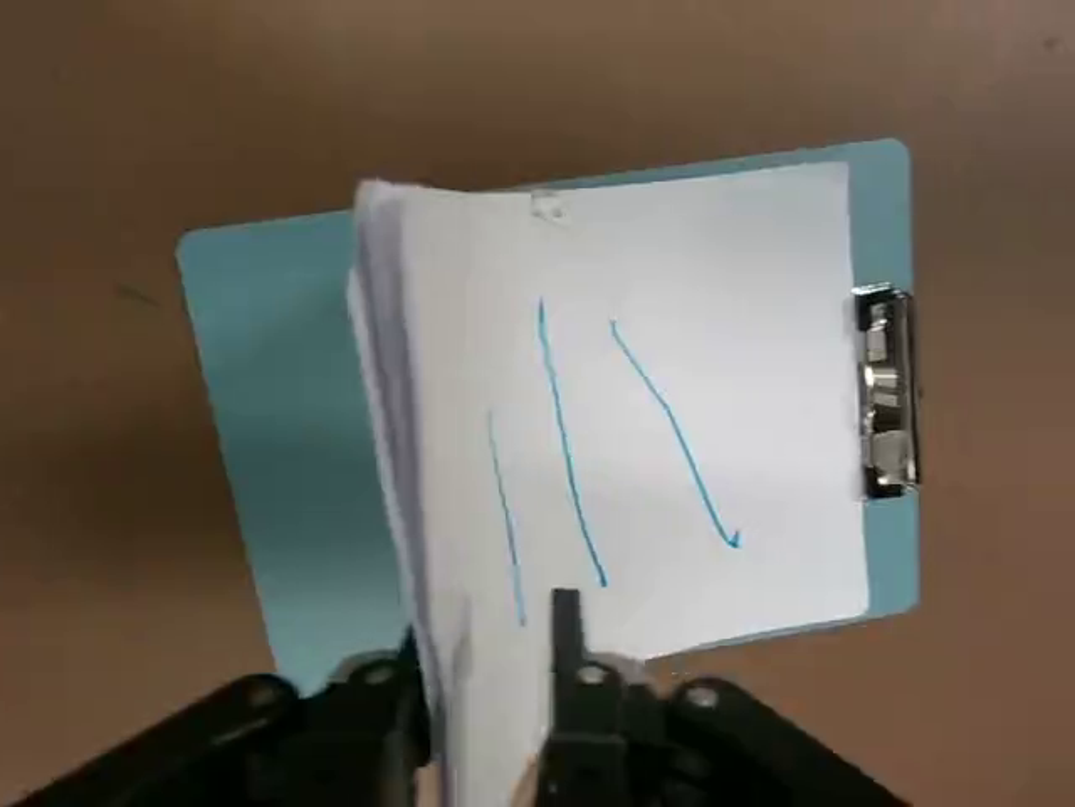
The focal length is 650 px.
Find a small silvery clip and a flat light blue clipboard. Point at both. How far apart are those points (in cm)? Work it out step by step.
Small silvery clip: at (887, 392), depth ≈ 29.8 cm
Flat light blue clipboard: at (276, 389), depth ≈ 27.4 cm
Gap in the image plane ≈ 27.1 cm
Depth gap = 29.8 - 27.4 = 2.4 cm
Straight-line distance = sqrt(gap in the image plane^2 + depth gap^2) = sqrt(27.1^2 + 2.4^2) = 27.2 cm
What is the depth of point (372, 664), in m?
0.11
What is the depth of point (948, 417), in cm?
30.4
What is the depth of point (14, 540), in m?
0.28
